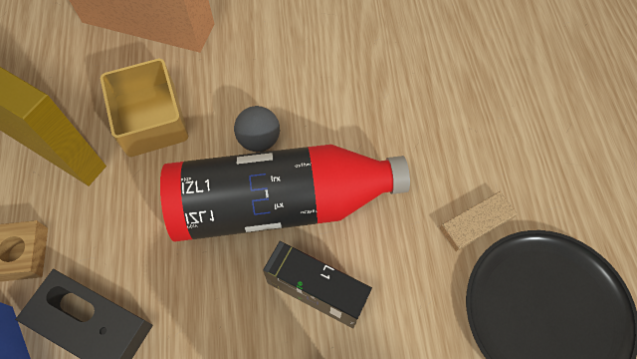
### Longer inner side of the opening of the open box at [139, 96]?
Approx. 65 millimetres.

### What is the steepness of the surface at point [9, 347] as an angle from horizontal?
Approx. 90 degrees.

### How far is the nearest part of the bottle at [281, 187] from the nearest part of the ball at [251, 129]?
Approx. 15 millimetres.

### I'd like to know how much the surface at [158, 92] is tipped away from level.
Approx. 0 degrees.

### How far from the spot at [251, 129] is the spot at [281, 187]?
Approx. 73 millimetres.

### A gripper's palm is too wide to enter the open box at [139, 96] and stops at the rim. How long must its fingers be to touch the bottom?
Approx. 32 millimetres.

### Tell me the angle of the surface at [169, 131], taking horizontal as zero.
Approx. 90 degrees.

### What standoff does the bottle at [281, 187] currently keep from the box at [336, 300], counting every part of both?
Approx. 15 millimetres.

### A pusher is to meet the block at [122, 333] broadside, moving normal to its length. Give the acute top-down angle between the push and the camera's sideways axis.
Approx. 63 degrees.

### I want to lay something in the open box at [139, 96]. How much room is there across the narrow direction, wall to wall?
Approx. 52 millimetres.

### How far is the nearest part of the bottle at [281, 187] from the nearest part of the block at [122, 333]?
Approx. 59 millimetres.

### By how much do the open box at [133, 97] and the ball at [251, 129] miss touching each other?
Approx. 45 millimetres.

